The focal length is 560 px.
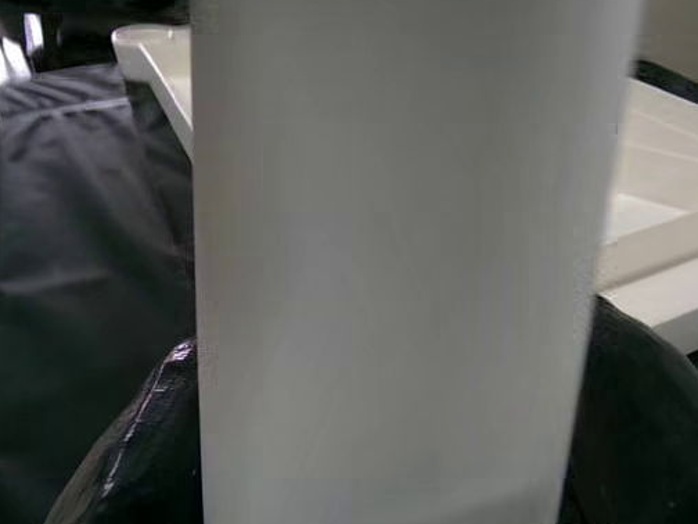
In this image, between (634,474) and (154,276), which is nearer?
(634,474)

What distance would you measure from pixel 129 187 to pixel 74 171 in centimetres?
5.6

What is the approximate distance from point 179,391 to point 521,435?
0.132ft

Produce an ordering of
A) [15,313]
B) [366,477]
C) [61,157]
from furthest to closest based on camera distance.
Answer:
[61,157] > [15,313] > [366,477]

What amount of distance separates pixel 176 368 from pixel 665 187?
34.2 centimetres

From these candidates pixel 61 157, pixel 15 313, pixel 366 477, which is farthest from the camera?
pixel 61 157

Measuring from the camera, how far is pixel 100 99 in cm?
54.1

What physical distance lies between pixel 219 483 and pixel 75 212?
0.371 metres

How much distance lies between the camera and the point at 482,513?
6.2 centimetres

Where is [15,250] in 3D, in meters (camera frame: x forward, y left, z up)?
(0.351, 0.210, 0.008)

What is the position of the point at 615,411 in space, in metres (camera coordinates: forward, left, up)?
(0.064, -0.031, -0.017)

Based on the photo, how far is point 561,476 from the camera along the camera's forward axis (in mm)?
71

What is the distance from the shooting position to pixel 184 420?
2.51 inches

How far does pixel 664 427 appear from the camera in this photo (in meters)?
0.061

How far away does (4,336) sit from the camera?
291 mm

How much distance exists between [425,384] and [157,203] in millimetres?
375

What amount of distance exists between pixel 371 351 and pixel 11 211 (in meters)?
0.407

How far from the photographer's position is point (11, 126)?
494 millimetres

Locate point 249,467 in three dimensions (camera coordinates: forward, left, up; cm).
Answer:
(6.1, 1.1, -2.3)

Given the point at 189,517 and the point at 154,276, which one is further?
the point at 154,276

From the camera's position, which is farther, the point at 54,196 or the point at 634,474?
the point at 54,196

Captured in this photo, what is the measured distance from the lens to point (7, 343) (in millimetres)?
287

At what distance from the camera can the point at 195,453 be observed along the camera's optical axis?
6.1 cm
